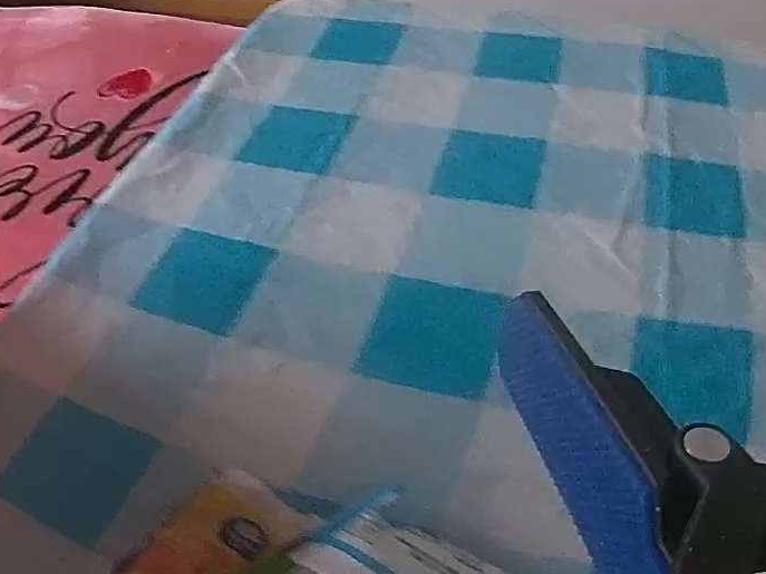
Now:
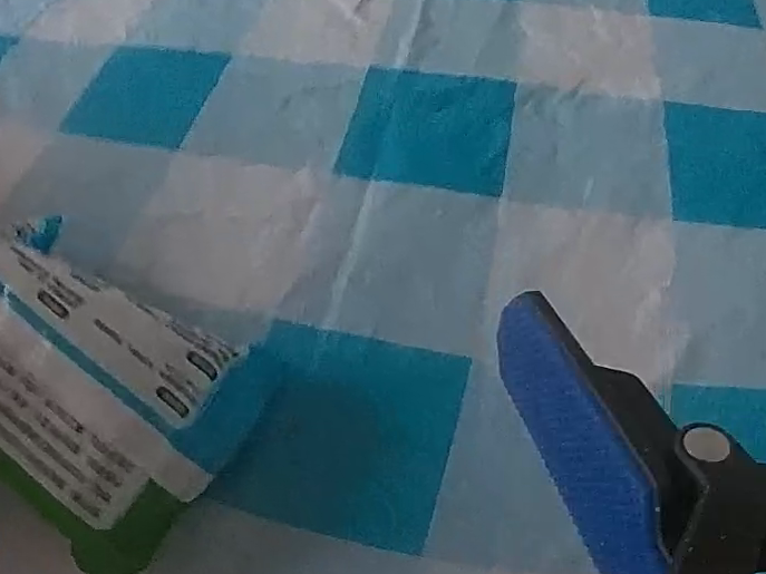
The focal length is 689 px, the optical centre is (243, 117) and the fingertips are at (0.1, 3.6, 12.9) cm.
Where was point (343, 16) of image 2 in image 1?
[605, 256]
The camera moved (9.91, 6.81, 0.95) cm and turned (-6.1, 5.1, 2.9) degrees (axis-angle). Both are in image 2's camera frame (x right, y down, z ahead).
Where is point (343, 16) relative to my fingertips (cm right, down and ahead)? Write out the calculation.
Match in image 1: (605, 256)
Lens distortion: too large to triangulate
Depth: about 29.1 cm
Right of the camera = (x - centre x) * depth / focal length = (343 - 243) * 29.1 / 689 = 4.2 cm
Down from the camera = (y - centre y) * depth / focal length = (16 - 117) * 29.1 / 689 = -4.3 cm
From the fingertips = (right, down, depth) - fingertips = (4.2, -4.3, 29.1) - (0.1, 3.6, 12.9) = (4.1, -7.9, 16.2) cm
Would closing now pinch that exact spot? no
